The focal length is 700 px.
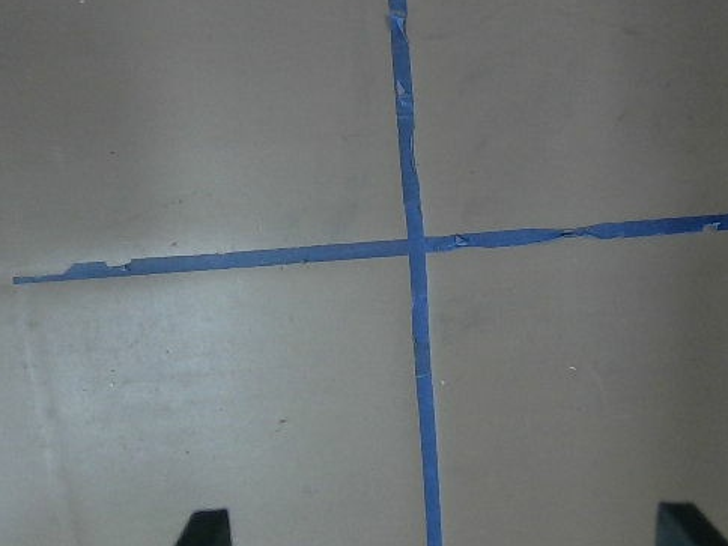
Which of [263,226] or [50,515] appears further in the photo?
[50,515]

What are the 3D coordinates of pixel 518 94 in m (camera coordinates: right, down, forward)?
(0.089, -0.103, 0.399)

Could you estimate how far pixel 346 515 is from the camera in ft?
1.544

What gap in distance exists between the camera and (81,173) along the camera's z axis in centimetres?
42.1

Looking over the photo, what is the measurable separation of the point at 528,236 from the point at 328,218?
0.121 m

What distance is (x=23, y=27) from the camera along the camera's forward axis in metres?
0.401

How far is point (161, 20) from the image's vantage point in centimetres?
39.7

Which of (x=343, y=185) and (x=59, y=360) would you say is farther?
(x=59, y=360)

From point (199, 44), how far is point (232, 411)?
22.6cm

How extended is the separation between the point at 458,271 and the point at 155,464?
236 mm

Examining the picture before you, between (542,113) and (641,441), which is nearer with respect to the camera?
(542,113)

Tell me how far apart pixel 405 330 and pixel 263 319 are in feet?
0.290

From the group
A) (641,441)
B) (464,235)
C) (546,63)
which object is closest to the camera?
(546,63)

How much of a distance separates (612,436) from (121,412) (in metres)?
0.319

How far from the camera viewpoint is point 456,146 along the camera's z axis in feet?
1.338

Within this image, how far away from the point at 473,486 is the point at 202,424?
18.2 centimetres

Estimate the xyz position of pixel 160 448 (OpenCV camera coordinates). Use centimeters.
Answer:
(-13.3, 11.5, 46.3)

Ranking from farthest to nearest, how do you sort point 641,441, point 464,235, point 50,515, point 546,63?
point 50,515 → point 641,441 → point 464,235 → point 546,63

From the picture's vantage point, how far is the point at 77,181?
422 mm

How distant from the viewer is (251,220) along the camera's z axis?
0.423 m

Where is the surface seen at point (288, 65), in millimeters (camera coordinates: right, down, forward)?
(-43, -118, 400)

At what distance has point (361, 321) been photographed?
43.6cm

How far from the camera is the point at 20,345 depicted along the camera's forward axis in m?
0.449
